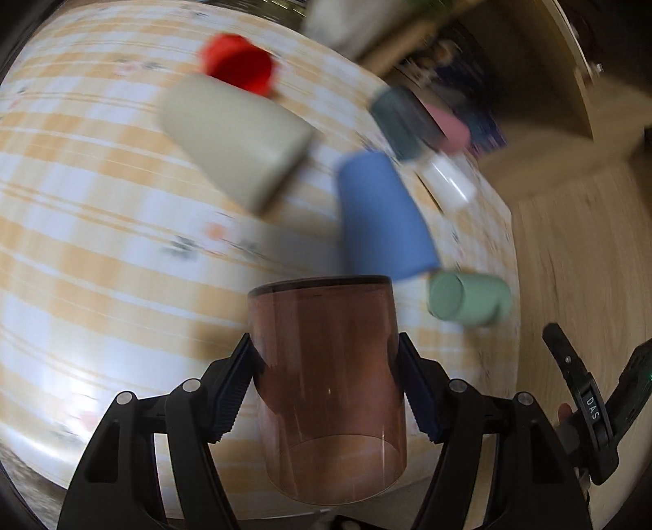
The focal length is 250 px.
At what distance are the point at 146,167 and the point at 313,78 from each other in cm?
23.1

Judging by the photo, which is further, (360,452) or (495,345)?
(495,345)

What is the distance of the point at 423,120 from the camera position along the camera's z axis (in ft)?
0.820

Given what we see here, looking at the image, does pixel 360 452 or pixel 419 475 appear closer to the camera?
pixel 360 452

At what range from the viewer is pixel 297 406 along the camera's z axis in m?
0.083

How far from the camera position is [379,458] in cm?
7.8

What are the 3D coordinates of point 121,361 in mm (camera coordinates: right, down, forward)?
(-126, 56, 110)

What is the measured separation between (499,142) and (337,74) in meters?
0.498

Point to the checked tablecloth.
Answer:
(102,228)

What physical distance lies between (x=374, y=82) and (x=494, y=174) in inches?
16.45

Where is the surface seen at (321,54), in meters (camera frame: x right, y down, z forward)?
(-0.005, -0.323, 0.272)

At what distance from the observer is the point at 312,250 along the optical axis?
198 mm

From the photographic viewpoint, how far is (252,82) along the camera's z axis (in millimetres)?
180

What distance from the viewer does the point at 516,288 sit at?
0.489 meters

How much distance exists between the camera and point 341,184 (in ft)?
0.656

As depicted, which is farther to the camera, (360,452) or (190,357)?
(190,357)

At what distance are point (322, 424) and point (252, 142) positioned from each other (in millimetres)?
136

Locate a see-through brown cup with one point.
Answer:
(330, 391)

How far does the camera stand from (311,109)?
232 mm
